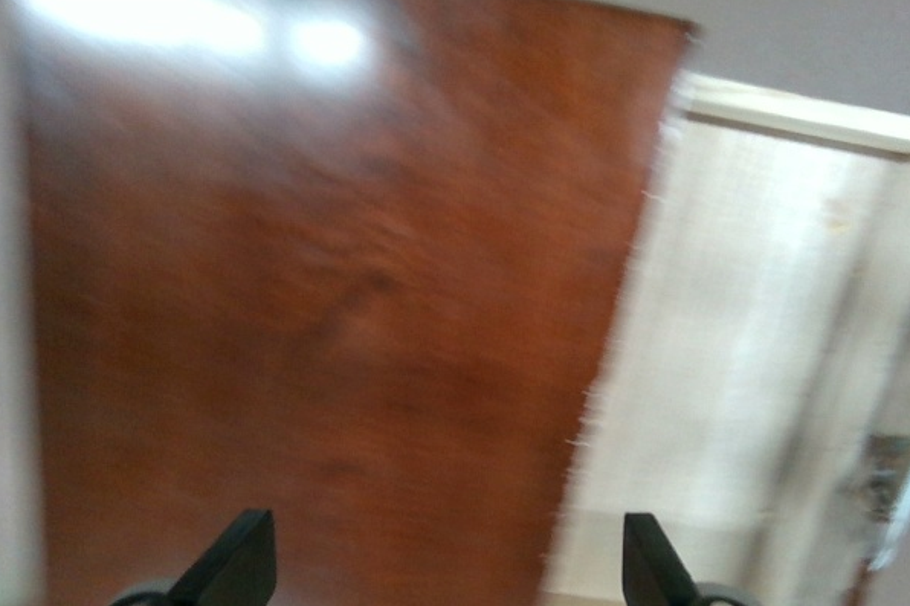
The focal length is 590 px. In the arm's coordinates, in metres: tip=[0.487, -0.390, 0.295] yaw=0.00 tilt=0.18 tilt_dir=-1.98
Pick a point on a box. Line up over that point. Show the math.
Box: pixel (329, 298)
Spot straight below the gripper: (476, 411)
Error right in the picture ≈ -0.060 m
Error up in the picture ≈ 0.050 m
Picture right, in the arm's axes = (cos(yaw), sin(yaw)) = (cos(0.00), sin(0.00)) = (1.000, 0.000)
Picture up, in the arm's axes = (-sin(yaw), cos(yaw)) = (0.000, 1.000)
Move = error right * picture right + error up * picture up = -0.060 * (1.000, 0.000) + 0.050 * (0.000, 1.000) = (-0.060, 0.050) m
Target = tip + move = (0.487, -0.390) + (-0.060, 0.050) = (0.427, -0.340) m
Length of the move = sqrt((-0.060)^2 + 0.050^2) = 0.078 m
Lined up before moving (within 0.02 m)? 0.078 >= 0.02, so no
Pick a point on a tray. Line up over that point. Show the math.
Tray: pixel (726, 344)
Spot straight below the gripper: (476, 411)
Error right in the picture ≈ 0.134 m
Error up in the picture ≈ 0.002 m
Picture right, in the arm's axes = (cos(yaw), sin(yaw)) = (cos(0.00), sin(0.00)) = (1.000, 0.000)
Picture up, in the arm's axes = (-sin(yaw), cos(yaw)) = (0.000, 1.000)
Move = error right * picture right + error up * picture up = 0.134 * (1.000, 0.000) + 0.002 * (0.000, 1.000) = (0.134, 0.002) m
Target = tip + move = (0.487, -0.390) + (0.134, 0.002) = (0.621, -0.388) m
Length of the move = sqrt(0.134^2 + 0.002^2) = 0.134 m
Lined up before moving (within 0.02 m)? 0.134 >= 0.02, so no
